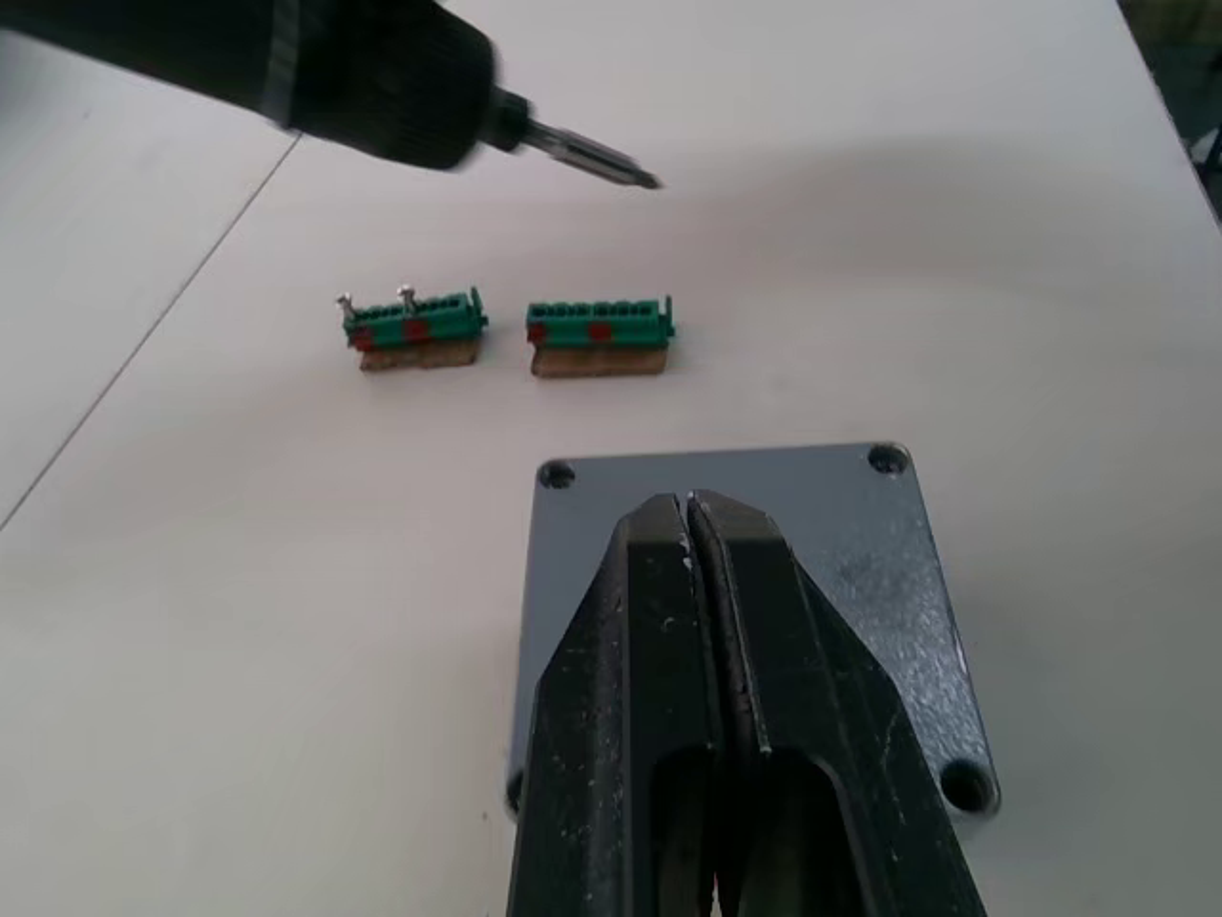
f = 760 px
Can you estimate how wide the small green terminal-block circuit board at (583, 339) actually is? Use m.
0.021 m.
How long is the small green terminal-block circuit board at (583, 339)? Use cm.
4.3 cm.
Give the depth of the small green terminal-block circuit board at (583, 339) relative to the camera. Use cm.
22.6 cm.
